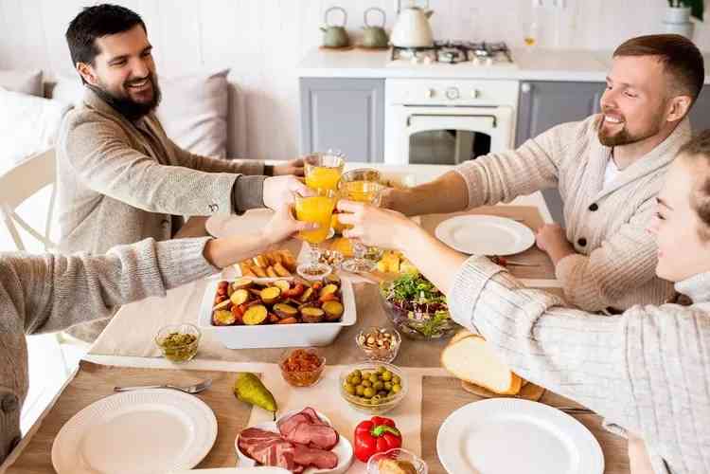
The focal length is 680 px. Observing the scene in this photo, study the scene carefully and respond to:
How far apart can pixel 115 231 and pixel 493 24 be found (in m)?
2.59

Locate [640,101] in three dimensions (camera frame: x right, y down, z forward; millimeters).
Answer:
(713, -337, 1699)

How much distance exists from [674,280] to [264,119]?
10.4 feet

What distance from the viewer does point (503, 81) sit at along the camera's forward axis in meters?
3.29

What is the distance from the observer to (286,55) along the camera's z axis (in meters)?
3.88

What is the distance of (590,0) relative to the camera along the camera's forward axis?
3.68 meters

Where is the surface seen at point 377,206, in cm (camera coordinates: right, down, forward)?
(5, -7, 152)

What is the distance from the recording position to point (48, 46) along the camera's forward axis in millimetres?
3932

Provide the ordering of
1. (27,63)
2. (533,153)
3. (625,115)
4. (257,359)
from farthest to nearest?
(27,63) > (533,153) > (625,115) > (257,359)

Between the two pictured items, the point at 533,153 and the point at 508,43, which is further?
the point at 508,43

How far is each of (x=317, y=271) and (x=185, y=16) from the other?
2711mm

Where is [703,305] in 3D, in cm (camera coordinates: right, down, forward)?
(55, 11, 107)

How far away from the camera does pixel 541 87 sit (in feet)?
10.8

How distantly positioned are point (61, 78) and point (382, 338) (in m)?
3.16

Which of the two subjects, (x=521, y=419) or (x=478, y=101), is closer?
(x=521, y=419)

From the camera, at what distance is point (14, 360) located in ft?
4.15

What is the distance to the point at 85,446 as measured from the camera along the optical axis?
1156 mm

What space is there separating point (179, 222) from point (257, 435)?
1.20 m

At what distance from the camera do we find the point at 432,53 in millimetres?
3537

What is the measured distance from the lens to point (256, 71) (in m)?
3.92

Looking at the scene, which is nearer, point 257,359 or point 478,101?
point 257,359

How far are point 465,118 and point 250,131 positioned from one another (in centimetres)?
137

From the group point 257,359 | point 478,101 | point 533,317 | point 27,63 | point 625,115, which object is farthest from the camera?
point 27,63
